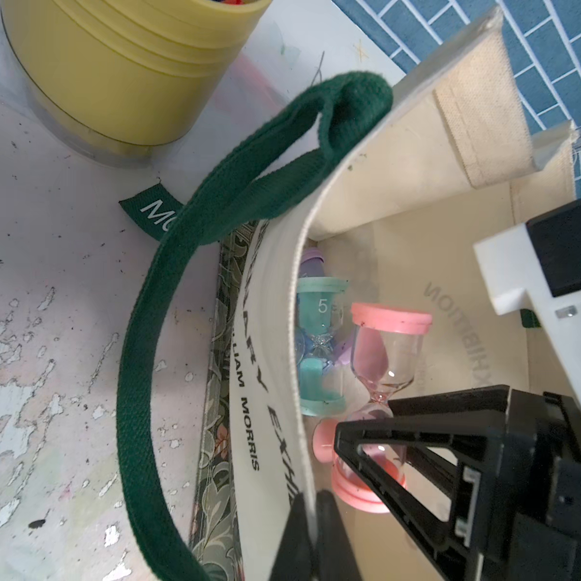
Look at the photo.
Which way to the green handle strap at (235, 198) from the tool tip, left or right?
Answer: left
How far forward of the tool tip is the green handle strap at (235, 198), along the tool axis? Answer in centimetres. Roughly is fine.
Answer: 6
